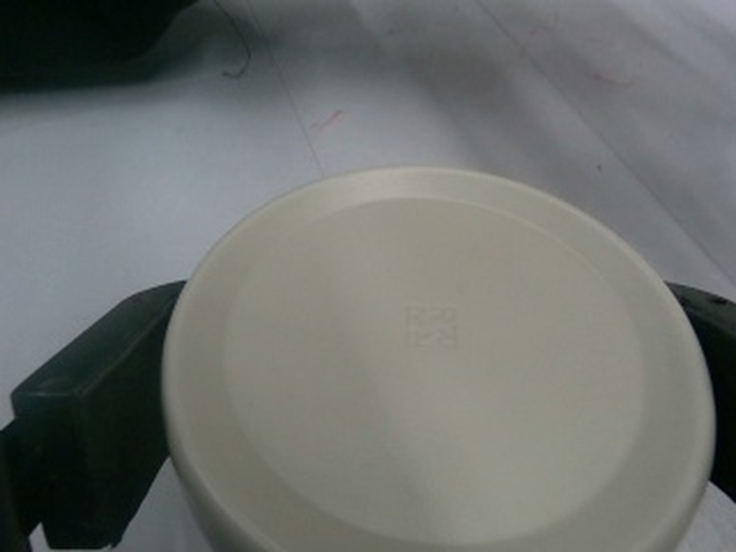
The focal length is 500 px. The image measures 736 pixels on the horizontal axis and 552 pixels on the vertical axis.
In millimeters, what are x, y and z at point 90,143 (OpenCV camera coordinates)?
(-95, -46, 172)

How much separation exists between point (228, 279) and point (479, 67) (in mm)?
150

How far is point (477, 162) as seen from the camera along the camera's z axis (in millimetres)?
161

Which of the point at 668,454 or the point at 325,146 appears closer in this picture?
the point at 668,454

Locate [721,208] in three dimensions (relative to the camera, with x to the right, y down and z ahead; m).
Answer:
(0.105, -0.020, 0.147)

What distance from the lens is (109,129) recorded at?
17.5 cm

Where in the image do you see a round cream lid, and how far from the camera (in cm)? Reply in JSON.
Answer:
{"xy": [438, 371], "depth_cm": 6.9}

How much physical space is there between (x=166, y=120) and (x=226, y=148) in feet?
0.09

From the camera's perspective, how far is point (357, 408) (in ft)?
0.22

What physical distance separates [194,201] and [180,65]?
0.07 metres

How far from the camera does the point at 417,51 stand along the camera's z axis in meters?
0.19

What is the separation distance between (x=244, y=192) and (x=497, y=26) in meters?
0.13

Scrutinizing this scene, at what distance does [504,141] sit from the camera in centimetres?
16.6

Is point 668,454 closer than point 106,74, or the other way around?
point 668,454

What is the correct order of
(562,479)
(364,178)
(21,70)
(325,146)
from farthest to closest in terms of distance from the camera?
(21,70), (325,146), (364,178), (562,479)

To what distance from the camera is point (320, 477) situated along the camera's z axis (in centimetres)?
6.0

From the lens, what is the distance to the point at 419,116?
17.4 cm

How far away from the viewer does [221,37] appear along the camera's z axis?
0.20 metres
